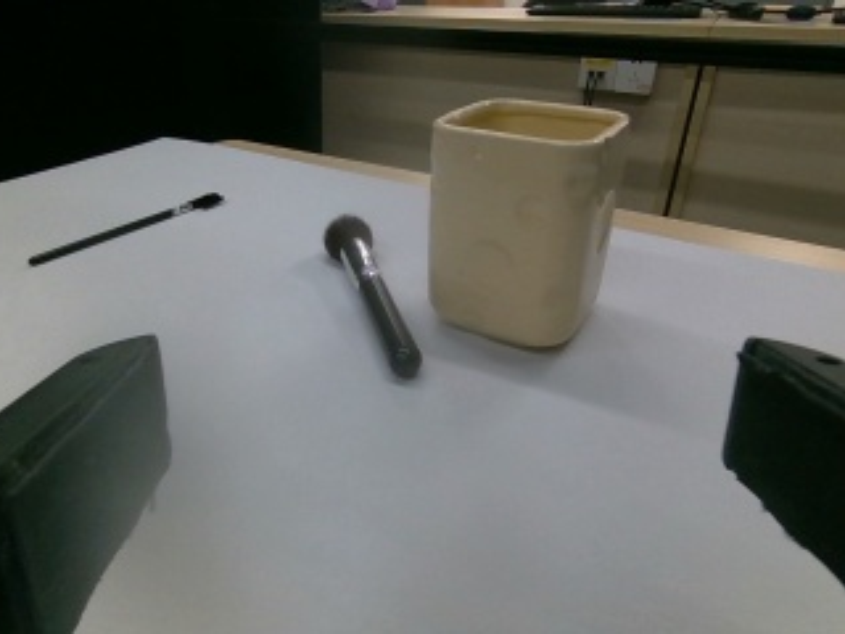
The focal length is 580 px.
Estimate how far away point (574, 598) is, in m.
0.181
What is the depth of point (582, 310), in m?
0.298
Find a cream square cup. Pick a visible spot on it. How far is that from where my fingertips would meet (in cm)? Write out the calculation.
Where the fingertips would meet: pixel (437, 349), depth ≈ 11.2 cm
Cream square cup: pixel (526, 154), depth ≈ 24.6 cm
Ahead = object depth − fingertip depth = 24.6 − 11.2 = 13.4 cm
Right of the fingertips ≈ 4.9 cm
Down from the fingertips ≈ -7.6 cm
Distance = √(ahead² + right² + down²) = √(13.4² + 4.9² + (-7.6)²) = 16.2 cm
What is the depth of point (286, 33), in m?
1.350
